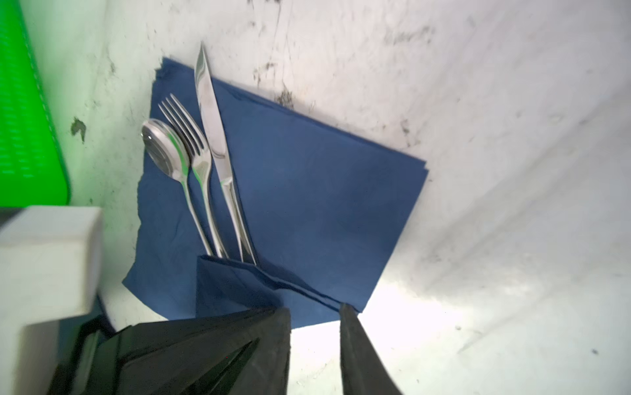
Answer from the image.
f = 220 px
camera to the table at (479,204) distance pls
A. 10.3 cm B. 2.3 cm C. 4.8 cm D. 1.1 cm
A. 10.3 cm
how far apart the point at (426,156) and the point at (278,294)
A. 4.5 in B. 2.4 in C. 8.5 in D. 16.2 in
A. 4.5 in
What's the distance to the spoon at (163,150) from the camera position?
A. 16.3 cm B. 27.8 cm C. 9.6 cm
A. 16.3 cm
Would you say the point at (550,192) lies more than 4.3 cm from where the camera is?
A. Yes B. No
A. Yes
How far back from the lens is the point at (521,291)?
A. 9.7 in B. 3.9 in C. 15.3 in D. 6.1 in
B. 3.9 in
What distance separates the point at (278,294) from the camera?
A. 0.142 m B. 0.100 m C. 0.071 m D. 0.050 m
A. 0.142 m
